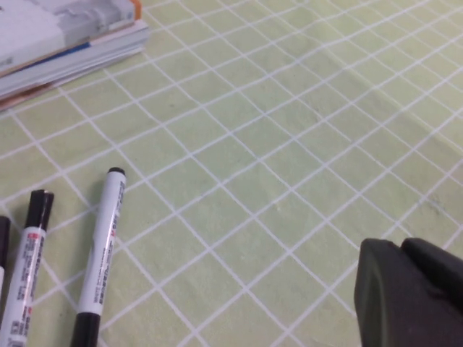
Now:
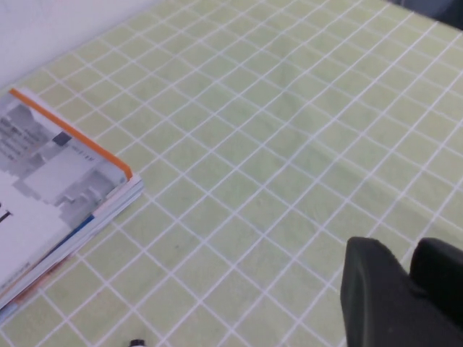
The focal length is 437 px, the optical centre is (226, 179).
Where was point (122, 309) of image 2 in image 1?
[103, 145]
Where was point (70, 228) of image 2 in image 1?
[64, 43]
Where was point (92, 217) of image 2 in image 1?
[89, 45]
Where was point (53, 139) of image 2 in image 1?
out of view
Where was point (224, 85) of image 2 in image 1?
out of view
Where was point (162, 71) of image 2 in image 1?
out of view
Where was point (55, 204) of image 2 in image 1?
[54, 13]
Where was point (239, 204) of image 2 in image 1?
[242, 84]
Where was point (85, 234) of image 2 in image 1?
[76, 64]
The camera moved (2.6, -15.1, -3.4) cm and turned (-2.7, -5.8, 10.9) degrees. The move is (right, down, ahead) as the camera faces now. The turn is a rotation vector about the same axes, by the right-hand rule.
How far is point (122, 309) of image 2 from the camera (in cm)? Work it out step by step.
In image 1: (103, 145)
Lens distortion: small
With the camera's turn undone = (103, 145) rotated by (2.7, 5.8, -10.9) degrees = (143, 145)
Disparity in y = 145 - 309 = -164 px
Pixels from centre = 145 - 179 = -34 px
Depth = (focal length · move down - pixels from centre · move ahead) / disparity = (437 · (-15.1) - (-34) · (-3.4)) / (-164) = (-6598.7 - 115.6) / (-164) = -6714.3 / (-164) = 40.9 cm
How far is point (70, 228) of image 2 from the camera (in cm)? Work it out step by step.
In image 1: (64, 43)
Lens distortion: small
With the camera's turn undone = (64, 43) rotated by (2.7, 5.8, -10.9) degrees = (87, 54)
Disparity in y = 54 - 228 = -174 px
Pixels from centre = 54 - 179 = -125 px
Depth = (focal length · move down - pixels from centre · move ahead) / disparity = (437 · (-15.1) - (-125) · (-3.4)) / (-174) = (-6598.7 - 425) / (-174) = -7023.7 / (-174) = 40.4 cm
